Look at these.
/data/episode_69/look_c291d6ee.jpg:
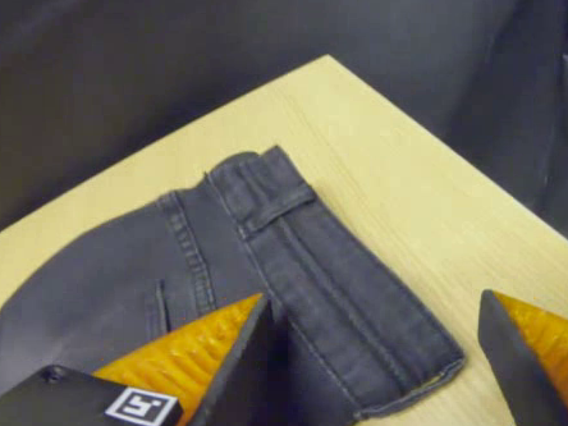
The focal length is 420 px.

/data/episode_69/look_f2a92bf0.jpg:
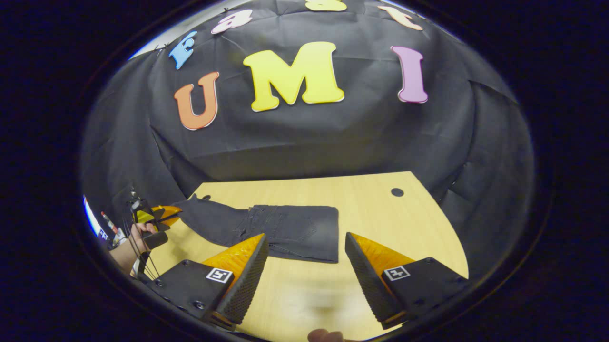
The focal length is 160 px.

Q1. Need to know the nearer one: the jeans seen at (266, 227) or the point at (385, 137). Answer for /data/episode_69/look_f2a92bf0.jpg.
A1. The jeans seen at (266, 227).

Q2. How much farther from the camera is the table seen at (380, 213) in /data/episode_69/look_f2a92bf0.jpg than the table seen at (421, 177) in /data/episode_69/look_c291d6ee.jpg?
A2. 22.5 cm.

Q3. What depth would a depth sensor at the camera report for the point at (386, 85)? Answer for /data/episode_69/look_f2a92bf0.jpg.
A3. About 40.5 cm.

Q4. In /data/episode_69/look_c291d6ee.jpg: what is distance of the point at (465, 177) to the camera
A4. About 20.2 cm.

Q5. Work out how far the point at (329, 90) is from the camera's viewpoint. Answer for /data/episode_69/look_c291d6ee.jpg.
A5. About 35.8 cm.

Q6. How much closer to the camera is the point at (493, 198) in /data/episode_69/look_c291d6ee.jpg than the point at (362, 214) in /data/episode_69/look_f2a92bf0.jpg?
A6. 27.5 cm.

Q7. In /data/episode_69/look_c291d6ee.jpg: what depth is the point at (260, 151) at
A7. About 32.5 cm.

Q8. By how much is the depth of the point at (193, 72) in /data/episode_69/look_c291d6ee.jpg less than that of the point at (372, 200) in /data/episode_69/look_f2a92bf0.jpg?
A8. 8.0 cm.

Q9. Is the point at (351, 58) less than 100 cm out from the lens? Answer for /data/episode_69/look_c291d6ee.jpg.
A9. Yes.

